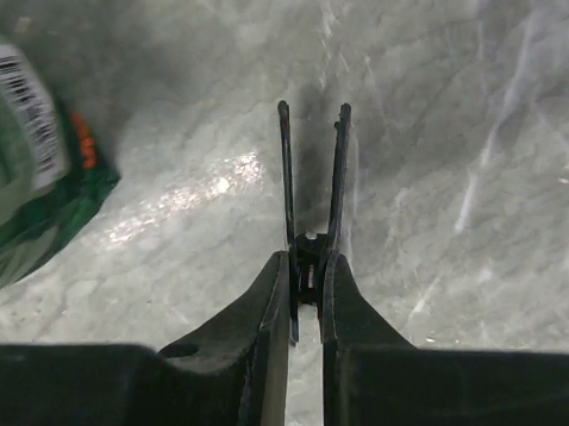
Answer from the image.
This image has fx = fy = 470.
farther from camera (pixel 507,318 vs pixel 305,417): Pixel 305,417
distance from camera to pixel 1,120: 11.8 centimeters
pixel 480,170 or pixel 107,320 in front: Pixel 480,170
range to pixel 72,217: 16.3 centimeters
